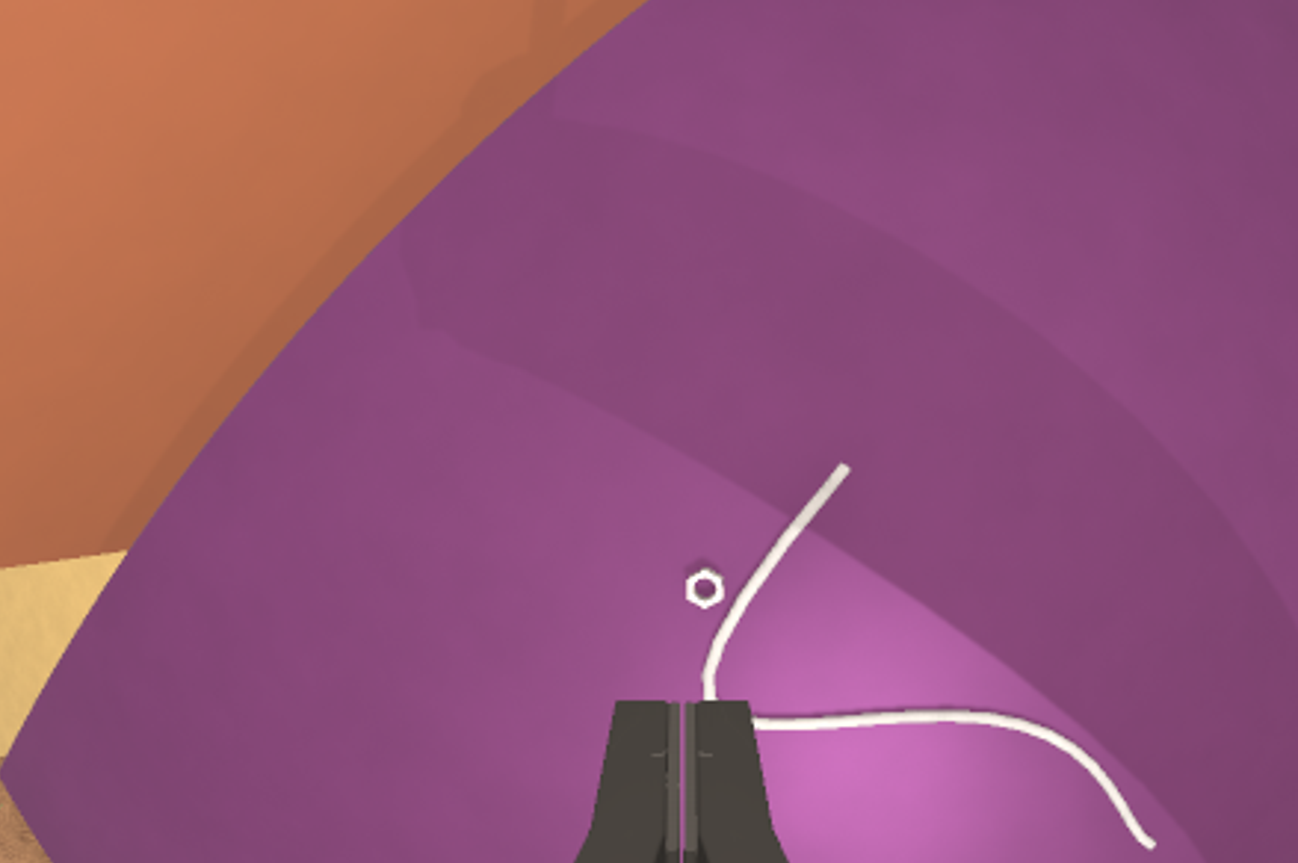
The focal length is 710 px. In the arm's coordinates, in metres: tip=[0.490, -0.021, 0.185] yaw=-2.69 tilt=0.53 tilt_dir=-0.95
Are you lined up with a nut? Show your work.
Nut: at (696, 595)
Where the gripper would land: (721, 571)
Offset right in the picture ≈ -0.009 m
Offset up in the picture ≈ -0.009 m
Picture right, in the arm's axes = (cos(yaw), sin(yaw)) = (cos(-2.69), sin(-2.69)) = (-0.900, -0.436)
Picture up, in the arm's axes = (-sin(yaw), cos(yaw)) = (0.436, -0.900)
Move = offset right * picture right + offset up * picture up = -0.009 * (-0.900, -0.436) + (-0.009) * (0.436, -0.900) = (0.004, 0.012) m
Goal = tip + move = (0.490, -0.021) + (0.004, 0.012) = (0.494, -0.009) m
Distance to move = sqrt(0.004^2 + 0.012^2) = 0.013 m
Lined up (within 0.02 m)? 0.013 < 0.02, so yes
